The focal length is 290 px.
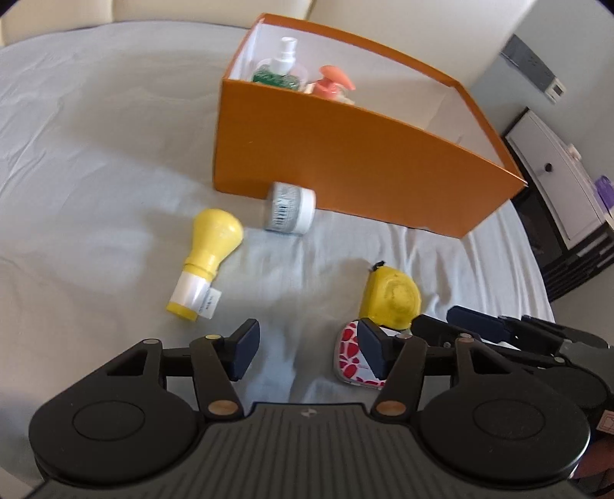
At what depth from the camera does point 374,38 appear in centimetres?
49.5

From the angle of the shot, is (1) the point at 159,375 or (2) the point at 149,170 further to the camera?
(2) the point at 149,170

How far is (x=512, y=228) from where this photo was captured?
0.39 m

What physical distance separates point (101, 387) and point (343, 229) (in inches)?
9.47

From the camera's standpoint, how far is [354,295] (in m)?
0.24

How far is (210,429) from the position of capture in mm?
52

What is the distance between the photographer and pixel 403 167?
0.22 m

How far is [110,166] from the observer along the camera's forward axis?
8.81 inches

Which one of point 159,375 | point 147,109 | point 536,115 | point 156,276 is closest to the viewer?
point 159,375

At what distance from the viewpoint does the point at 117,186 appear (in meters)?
0.22

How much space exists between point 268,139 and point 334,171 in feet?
0.20

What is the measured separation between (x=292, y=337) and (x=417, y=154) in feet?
0.57

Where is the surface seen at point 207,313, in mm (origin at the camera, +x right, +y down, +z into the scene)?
(-75, 41, 198)

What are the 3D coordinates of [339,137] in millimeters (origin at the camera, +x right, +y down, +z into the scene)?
(22, -88, 200)

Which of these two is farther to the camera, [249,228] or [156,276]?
[249,228]

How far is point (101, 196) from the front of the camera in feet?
0.68

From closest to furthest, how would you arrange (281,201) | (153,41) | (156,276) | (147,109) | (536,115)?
(156,276), (281,201), (147,109), (153,41), (536,115)

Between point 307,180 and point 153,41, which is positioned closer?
point 307,180

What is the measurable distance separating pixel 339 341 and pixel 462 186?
0.18 meters

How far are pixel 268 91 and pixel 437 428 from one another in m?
0.19

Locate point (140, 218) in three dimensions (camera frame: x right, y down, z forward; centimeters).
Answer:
(-14.3, -3.2, 21.2)

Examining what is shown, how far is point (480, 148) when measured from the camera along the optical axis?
0.961 feet

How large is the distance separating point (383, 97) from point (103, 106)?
393mm
